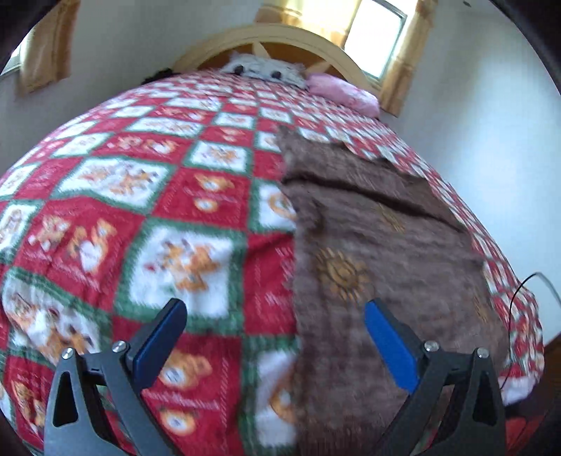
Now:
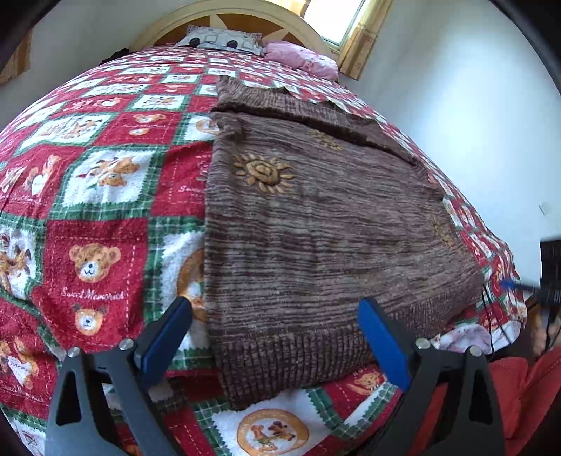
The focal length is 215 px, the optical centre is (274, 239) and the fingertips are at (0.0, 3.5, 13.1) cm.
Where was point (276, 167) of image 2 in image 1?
[355, 268]
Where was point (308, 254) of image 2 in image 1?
[378, 360]
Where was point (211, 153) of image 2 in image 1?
[294, 250]
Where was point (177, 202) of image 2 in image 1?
[268, 318]
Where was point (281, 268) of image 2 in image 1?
[357, 377]
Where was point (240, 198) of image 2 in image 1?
[327, 311]
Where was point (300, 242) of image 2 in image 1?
[373, 351]
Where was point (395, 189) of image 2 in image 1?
[446, 271]
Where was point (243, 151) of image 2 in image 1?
[322, 244]
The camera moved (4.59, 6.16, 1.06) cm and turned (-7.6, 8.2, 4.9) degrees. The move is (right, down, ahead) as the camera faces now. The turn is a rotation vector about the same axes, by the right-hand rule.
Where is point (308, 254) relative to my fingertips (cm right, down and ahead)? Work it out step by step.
Match in image 1: (378, 360)
Lens distortion: too large to triangulate
Depth by eye ≈ 15.0 cm
Right of the camera = (x - centre x) · depth / focal length = (308 - 274) · 15.0 / 215 = 2.4 cm
Down from the camera = (y - centre y) · depth / focal length = (254 - 239) · 15.0 / 215 = 1.0 cm
Offset = (right, down, depth) - fingertips = (2.4, 1.0, 15.0) - (0.0, 3.5, 13.1) = (2.4, -2.5, 1.9) cm
Between the fingers? no
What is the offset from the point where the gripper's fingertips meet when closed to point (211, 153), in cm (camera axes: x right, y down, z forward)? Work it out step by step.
Match in image 1: (294, 250)
Lens distortion: too large to triangulate
Depth by eye ≈ 18.3 cm
Right of the camera ≈ -5.8 cm
Down from the camera ≈ -8.0 cm
Offset = (right, down, depth) - fingertips = (-5.8, -8.0, 18.3) - (0.0, 3.5, 13.1) = (-5.8, -11.5, 5.2) cm
Between the fingers? no
